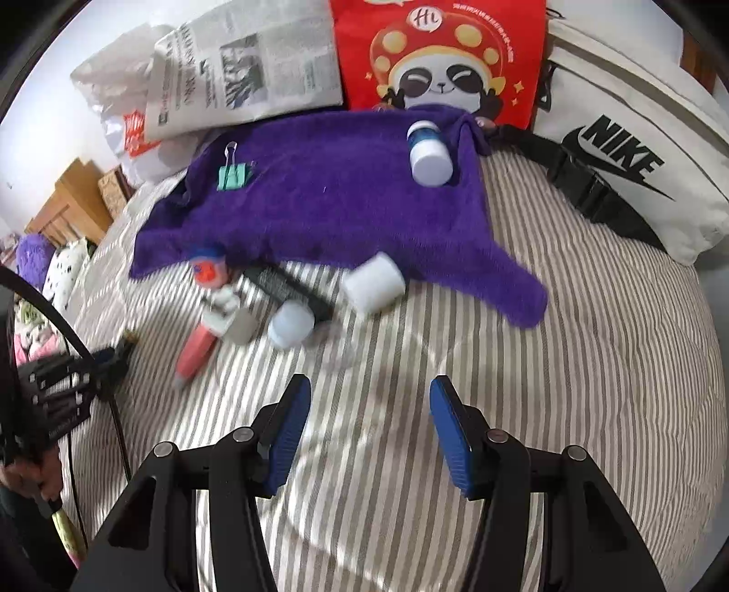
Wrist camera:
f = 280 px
(1) The surface at (427, 432) or the surface at (317, 93), which one's closer?
Solution: the surface at (427, 432)
(2) The surface at (381, 194) or the surface at (562, 328), which one's closer?
Solution: the surface at (562, 328)
(3) The surface at (334, 273) or the surface at (264, 89), which one's closer?
Solution: the surface at (334, 273)
